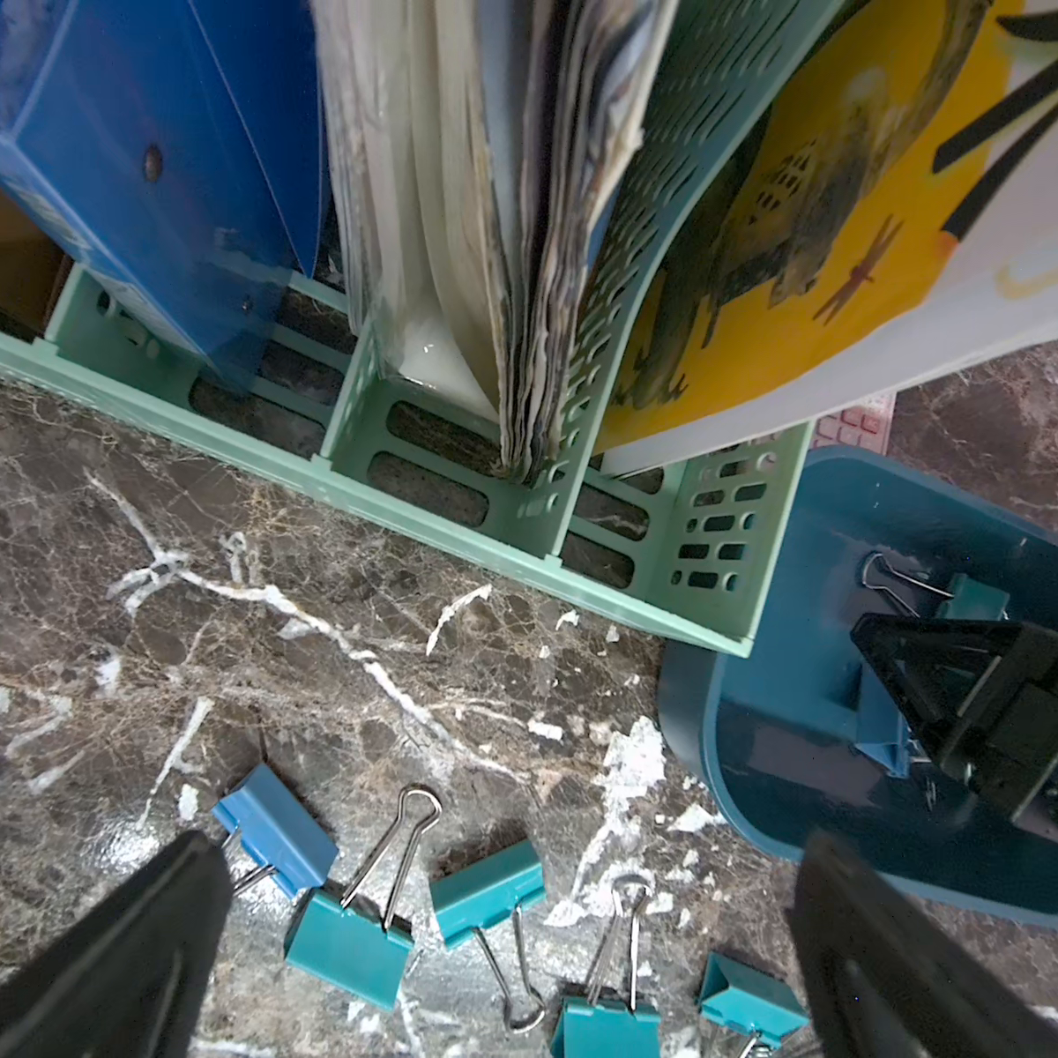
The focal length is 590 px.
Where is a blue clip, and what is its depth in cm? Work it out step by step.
Pixel: (268, 821)
Opposite edges: (224, 798), (304, 890)
Apparent span = √((304 − 224)² + (890 − 798)²) = 122 px
Real span ≈ 4.9 cm
Depth = focal length × real span / apparent span = 590 × 4.9 / 122 = 23.7 cm
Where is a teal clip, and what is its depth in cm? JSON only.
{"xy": [344, 945], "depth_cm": 25.2}
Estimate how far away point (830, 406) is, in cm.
14.9
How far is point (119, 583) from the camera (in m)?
0.25
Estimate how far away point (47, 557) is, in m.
0.24
